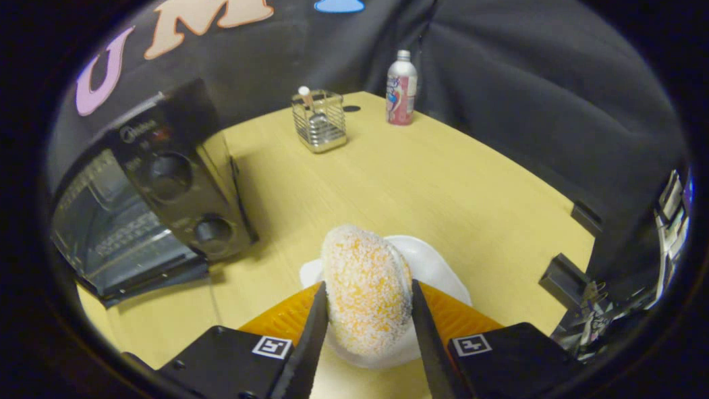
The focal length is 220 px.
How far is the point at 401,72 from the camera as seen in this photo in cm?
37.6

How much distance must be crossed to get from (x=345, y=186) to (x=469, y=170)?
0.222 metres

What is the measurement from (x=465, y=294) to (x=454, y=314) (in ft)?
0.319

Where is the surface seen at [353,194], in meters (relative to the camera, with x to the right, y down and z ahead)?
(-0.002, -0.009, 0.309)

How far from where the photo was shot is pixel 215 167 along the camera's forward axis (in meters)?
0.163

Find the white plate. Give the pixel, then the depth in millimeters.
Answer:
(438,267), 195 millimeters

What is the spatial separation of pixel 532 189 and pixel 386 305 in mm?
370

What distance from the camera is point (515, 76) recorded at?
467 mm

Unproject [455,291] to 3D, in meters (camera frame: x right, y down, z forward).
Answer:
(0.090, 0.097, 0.170)

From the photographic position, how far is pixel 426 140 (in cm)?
43.6

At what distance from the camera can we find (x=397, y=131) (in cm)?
46.4

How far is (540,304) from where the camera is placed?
6.17 inches

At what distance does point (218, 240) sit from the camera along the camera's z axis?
0.163m

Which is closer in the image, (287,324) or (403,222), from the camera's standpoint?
(287,324)

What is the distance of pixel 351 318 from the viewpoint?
108 mm

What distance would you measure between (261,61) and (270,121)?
199 mm

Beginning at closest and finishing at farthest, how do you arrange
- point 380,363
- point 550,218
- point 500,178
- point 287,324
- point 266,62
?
point 287,324 < point 380,363 < point 550,218 < point 500,178 < point 266,62

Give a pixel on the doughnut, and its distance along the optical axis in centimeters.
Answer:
(367, 289), 11.4 centimeters

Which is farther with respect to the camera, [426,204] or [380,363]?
[426,204]
